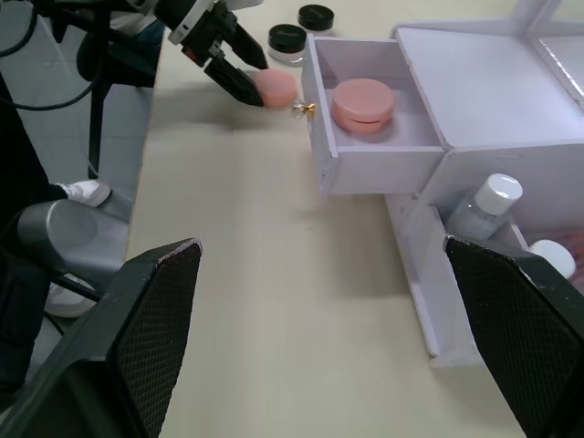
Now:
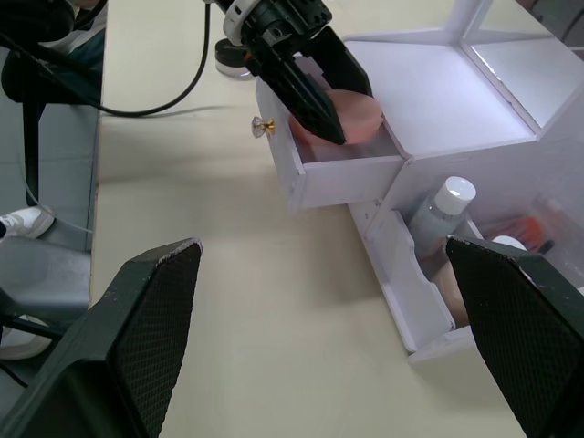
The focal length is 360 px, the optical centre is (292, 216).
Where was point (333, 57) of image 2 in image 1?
moved
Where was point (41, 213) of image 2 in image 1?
[99, 186]
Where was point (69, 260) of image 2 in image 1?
[115, 228]
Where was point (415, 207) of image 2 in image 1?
[455, 204]
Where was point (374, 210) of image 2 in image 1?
[410, 204]
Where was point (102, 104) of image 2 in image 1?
[156, 82]
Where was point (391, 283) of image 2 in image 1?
[421, 282]
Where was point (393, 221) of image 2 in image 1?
[429, 217]
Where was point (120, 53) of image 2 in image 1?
hidden
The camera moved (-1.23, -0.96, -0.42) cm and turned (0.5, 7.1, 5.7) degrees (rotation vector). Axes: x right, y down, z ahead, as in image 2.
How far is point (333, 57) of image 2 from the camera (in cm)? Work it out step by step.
In image 1: it moved, so can't triangulate
Depth by eye ~ 27.7 cm
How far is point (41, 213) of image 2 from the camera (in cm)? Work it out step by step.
In image 1: (99, 186)
Lens distortion: small
Without the rotation = (99, 186) rotated by (-0.5, -7.1, -5.7) degrees = (35, 210)
Shift in x = 35 - 41 = -6 px, too small to triangulate
Depth by eye ~ 107.6 cm
